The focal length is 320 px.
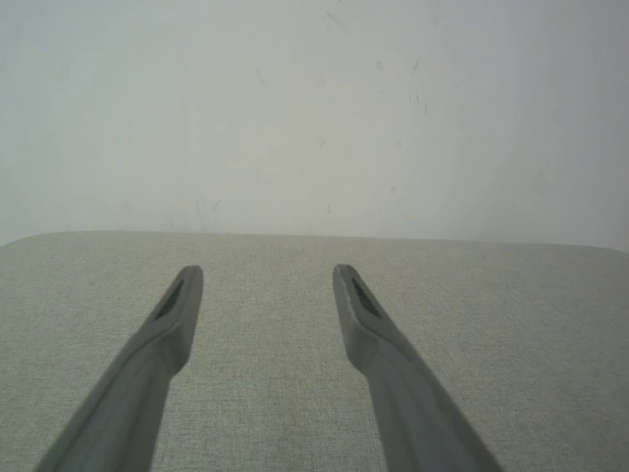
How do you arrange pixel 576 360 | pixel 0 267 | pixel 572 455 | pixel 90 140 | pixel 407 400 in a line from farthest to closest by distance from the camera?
pixel 90 140 → pixel 0 267 → pixel 576 360 → pixel 572 455 → pixel 407 400

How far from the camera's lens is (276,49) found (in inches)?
20.04

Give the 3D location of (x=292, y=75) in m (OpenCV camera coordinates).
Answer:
(-0.037, -0.270, 0.532)

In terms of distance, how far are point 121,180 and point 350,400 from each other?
55.4 cm

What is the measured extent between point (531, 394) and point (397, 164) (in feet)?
1.482

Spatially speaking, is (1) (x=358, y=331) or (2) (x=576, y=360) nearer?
(1) (x=358, y=331)

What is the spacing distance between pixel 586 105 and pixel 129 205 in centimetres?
89.4

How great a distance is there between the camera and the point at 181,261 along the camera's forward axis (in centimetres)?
39.9

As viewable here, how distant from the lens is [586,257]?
20.39 inches

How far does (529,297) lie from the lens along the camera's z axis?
0.395 metres

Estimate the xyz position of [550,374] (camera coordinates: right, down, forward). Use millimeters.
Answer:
(198, 117, 289)

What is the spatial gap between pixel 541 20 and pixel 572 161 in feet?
0.947

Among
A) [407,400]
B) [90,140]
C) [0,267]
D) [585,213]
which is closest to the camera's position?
[407,400]

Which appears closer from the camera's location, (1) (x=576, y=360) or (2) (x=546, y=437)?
(2) (x=546, y=437)

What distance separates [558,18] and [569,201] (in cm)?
36.9

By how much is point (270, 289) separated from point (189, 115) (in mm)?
363

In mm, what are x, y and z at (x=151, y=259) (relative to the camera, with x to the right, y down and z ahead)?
(-211, 30, 398)

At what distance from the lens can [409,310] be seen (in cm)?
34.6

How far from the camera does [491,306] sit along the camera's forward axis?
36.8 centimetres

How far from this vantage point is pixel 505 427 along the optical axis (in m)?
0.244

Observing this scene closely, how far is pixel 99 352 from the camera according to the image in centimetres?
25.4

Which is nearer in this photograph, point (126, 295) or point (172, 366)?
point (172, 366)

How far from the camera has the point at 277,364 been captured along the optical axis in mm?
262
